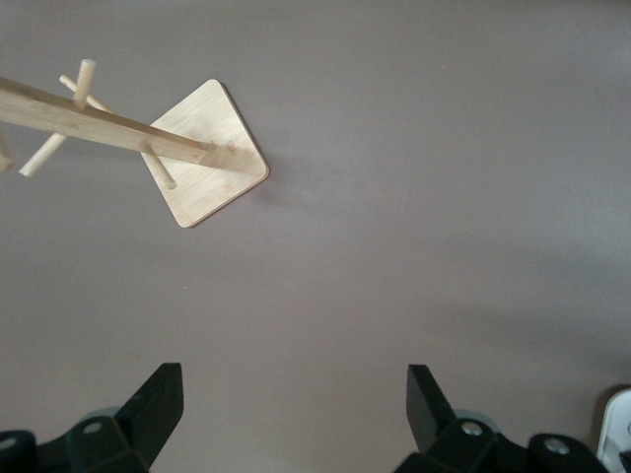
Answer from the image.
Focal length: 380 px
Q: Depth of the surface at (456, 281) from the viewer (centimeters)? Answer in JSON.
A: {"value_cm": 48.5}
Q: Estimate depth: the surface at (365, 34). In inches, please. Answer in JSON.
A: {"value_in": 19.4}
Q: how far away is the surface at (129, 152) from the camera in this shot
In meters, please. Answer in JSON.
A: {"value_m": 0.591}
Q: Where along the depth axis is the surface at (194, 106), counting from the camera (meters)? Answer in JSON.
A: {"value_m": 0.548}
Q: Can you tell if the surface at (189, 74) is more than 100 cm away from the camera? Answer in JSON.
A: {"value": false}
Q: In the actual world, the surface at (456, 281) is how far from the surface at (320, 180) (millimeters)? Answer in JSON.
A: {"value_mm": 221}
